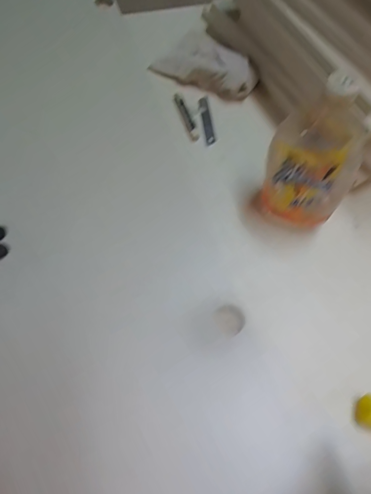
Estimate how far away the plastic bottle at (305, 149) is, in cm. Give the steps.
Edges: (347, 76), (288, 224)
Real span: about 18.3 cm
Span in pixels = sqrt((347 - 288)^2 + (224 - 76)^2) = 159 px
Focal length: about 350 px
Depth = focal length * real span / span in pixels = 350 * 18.3 / 159 = 40.3 cm
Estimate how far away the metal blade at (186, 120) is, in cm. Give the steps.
Edges: (176, 93), (197, 140)
Real span: about 7.9 cm
Span in pixels = sqrt((197 - 176)^2 + (140 - 93)^2) = 51 px
Depth = focal length * real span / span in pixels = 350 * 7.9 / 51 = 54.2 cm
